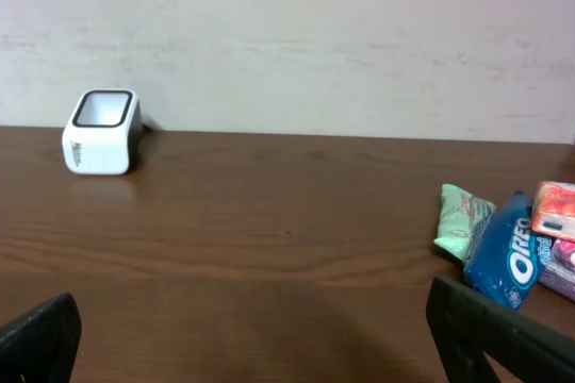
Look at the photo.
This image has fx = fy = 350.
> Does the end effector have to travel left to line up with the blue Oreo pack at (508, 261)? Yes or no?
no
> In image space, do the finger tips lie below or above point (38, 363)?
The finger tips appear above point (38, 363) in the photo.
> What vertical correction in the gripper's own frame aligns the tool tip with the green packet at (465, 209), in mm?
Go 101 mm down.
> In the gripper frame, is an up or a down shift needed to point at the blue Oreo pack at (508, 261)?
It's down in the gripper's frame.
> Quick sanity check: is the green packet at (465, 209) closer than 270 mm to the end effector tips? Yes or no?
no
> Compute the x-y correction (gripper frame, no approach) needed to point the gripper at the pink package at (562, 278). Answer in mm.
It's 278 mm to the right and 124 mm down in the gripper's frame.
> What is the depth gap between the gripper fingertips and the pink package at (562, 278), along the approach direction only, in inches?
Approx. 6.7 in.
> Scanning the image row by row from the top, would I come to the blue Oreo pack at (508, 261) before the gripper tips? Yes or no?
Yes.
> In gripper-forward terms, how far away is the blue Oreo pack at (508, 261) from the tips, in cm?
It's 16.9 cm.
